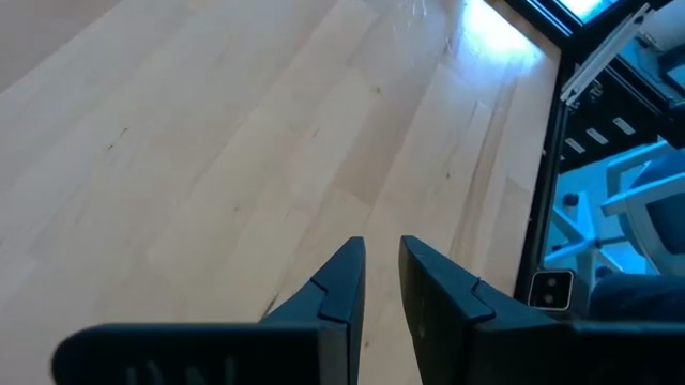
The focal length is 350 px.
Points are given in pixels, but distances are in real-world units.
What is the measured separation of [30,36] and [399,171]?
0.324m

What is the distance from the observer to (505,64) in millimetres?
495

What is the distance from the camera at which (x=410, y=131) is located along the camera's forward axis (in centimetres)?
38.4

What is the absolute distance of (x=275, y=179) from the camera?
0.997 feet

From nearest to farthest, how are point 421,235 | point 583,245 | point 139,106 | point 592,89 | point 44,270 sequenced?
point 44,270, point 139,106, point 421,235, point 592,89, point 583,245

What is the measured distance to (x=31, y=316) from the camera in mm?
213

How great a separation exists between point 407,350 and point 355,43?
12.73 inches

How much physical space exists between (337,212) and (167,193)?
0.464 feet

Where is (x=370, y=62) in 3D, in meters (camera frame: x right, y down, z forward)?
(0.028, -0.151, 0.390)

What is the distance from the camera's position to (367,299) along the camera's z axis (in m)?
0.307

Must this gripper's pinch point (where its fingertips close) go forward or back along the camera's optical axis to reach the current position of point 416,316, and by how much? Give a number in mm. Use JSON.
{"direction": "back", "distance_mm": 27}

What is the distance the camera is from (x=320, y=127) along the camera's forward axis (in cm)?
33.7

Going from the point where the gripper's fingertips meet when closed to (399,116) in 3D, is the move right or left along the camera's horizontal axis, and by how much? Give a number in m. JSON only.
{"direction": "right", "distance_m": 0.050}

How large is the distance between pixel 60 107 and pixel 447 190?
1.156 feet

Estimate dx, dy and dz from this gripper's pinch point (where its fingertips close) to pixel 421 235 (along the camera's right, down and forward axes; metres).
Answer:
(0.066, 0.021, 0.240)

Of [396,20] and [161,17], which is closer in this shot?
[161,17]

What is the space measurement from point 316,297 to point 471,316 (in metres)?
0.028

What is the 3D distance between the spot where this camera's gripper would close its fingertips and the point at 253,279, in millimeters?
189

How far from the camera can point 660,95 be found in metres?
0.598

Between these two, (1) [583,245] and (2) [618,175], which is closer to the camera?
(2) [618,175]

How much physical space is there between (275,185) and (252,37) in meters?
0.152

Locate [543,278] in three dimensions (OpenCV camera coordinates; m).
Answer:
(0.210, 0.088, 0.366)

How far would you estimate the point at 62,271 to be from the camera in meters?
0.225

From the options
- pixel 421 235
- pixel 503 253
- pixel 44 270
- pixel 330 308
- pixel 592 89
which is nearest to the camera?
pixel 330 308

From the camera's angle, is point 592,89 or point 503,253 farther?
point 592,89

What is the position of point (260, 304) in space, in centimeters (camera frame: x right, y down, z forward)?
(-6.6, 8.4, 26.9)

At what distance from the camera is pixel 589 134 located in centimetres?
66.0
